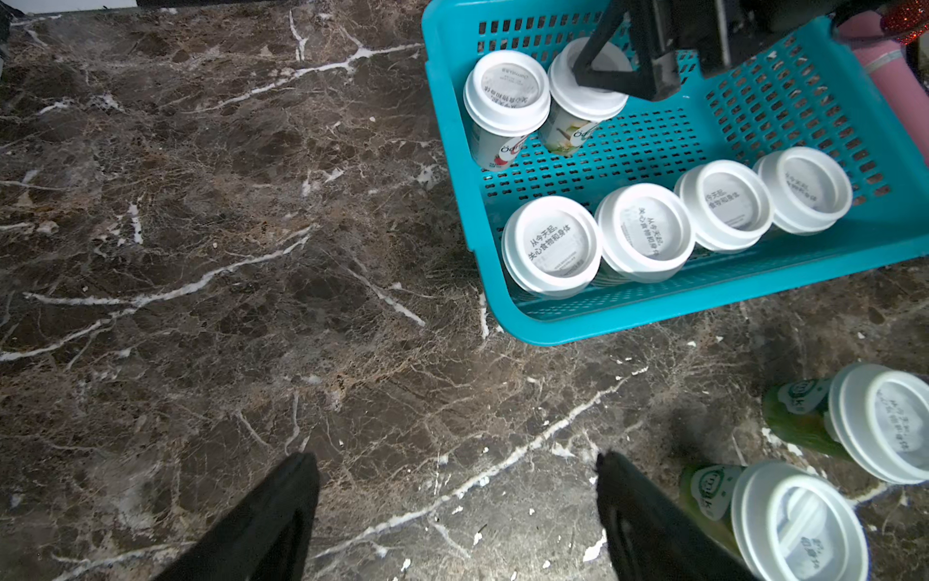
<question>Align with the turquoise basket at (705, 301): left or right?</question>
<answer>right</answer>
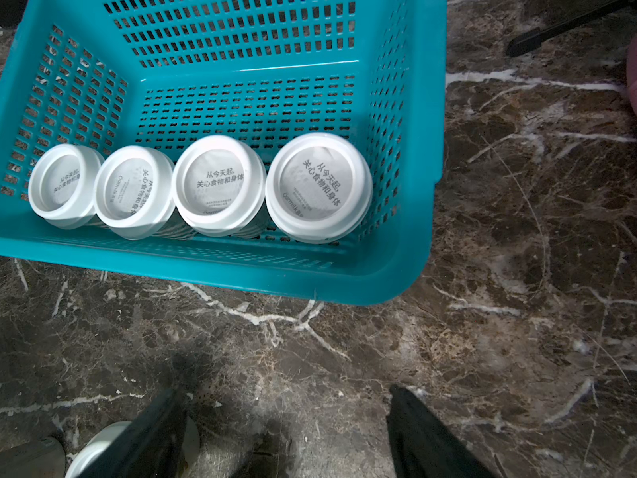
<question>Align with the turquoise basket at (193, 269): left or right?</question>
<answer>left</answer>
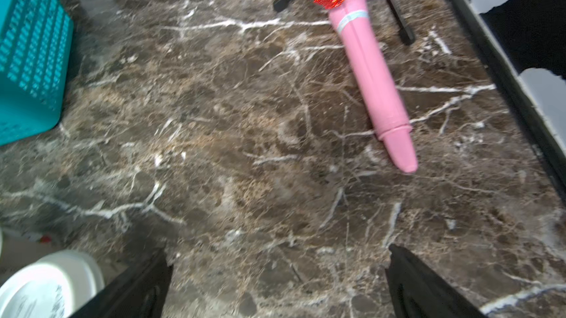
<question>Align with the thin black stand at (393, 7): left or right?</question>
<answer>right</answer>
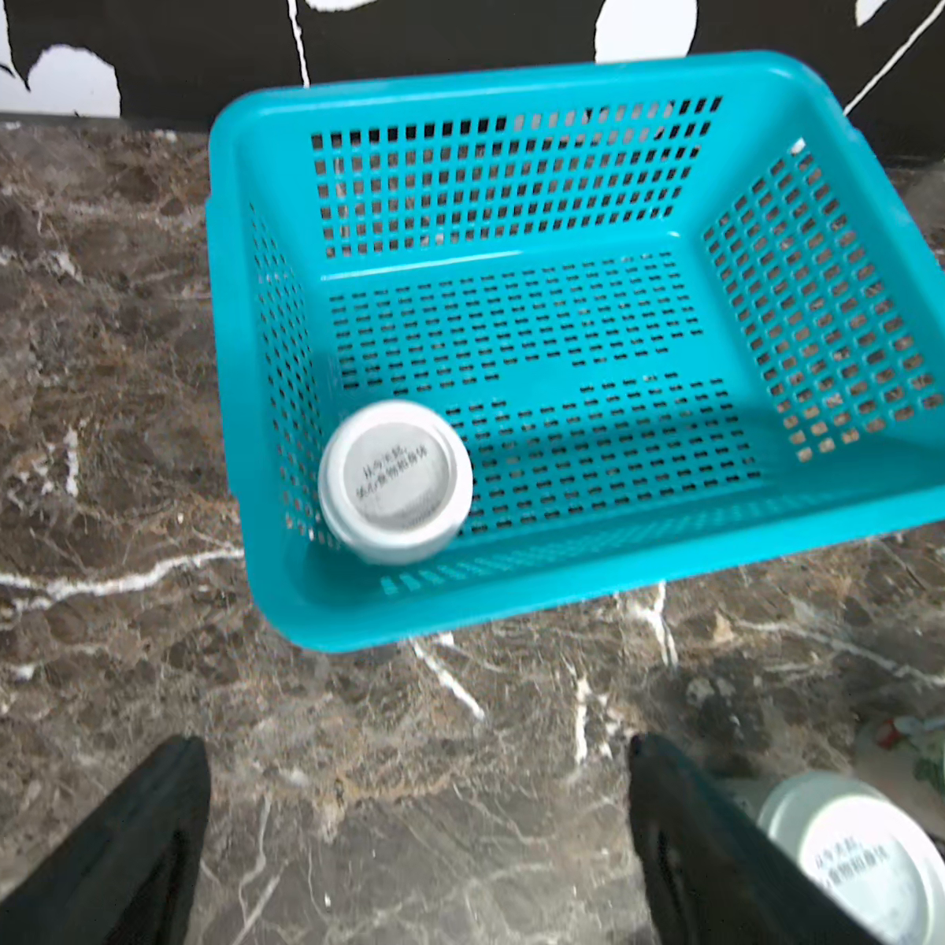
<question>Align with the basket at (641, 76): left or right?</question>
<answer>right</answer>
